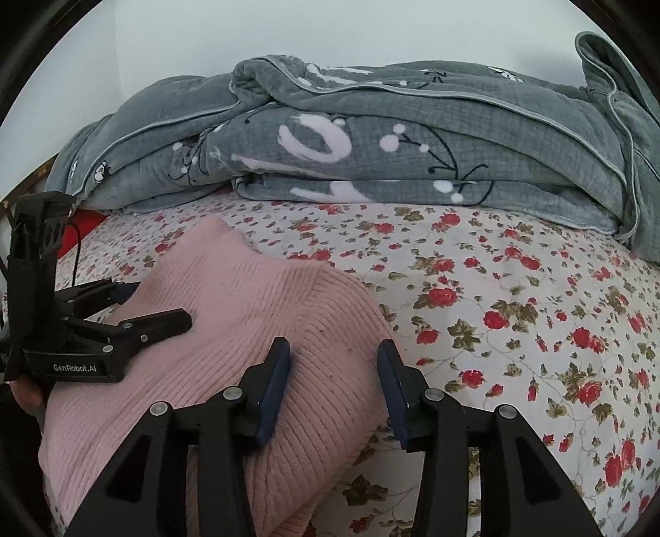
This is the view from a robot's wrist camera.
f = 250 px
What distance is point (129,326) from the camera at? [centimetres] Just the number.
11.5

Tell me the distance from the viewpoint to point (444,188). [centimetres] Just the number.
26.2

What depth would a depth sensor at the camera report for point (175,96)? [centimetres] Just the number.
33.1

So how much further back is point (363,391) than point (409,445), then? [centimetres] Just the number.
4.1

Find the real distance, not the image one, between point (250,330) and point (409,445). [centimetres] Just the number.
10.2

Need depth of point (286,304) from the camera. [centimetres] Just the number.
14.3

Point (250,330) is how far from the camera? [centimetres] Just the number.
13.5

